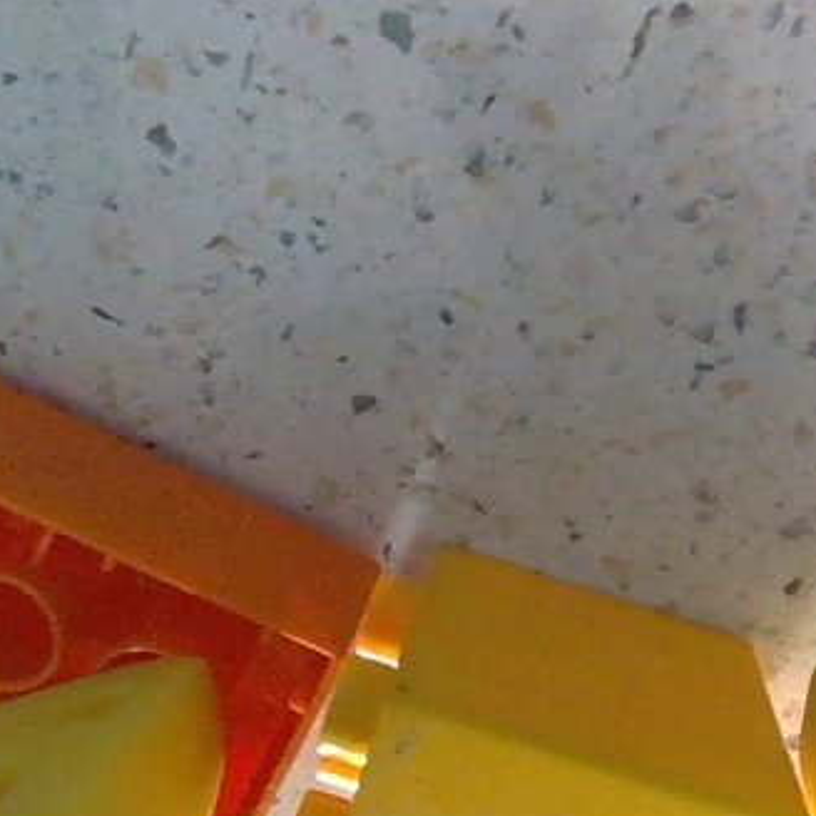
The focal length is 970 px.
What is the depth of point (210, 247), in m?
0.105
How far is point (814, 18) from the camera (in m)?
0.095
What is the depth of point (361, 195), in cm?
10.3
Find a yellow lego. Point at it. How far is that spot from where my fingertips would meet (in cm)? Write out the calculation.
Where the fingertips would meet: pixel (508, 710), depth ≈ 9.3 cm
Yellow lego: pixel (570, 777), depth ≈ 8.2 cm
Ahead = object depth − fingertip depth = 8.2 − 9.3 = -1.1 cm
Right of the fingertips ≈ 0.5 cm
Down from the fingertips ≈ 0.2 cm
Straight-line distance = √(ahead² + right² + down²) = √((-1.1)² + 0.5² + 0.2²) = 1.2 cm
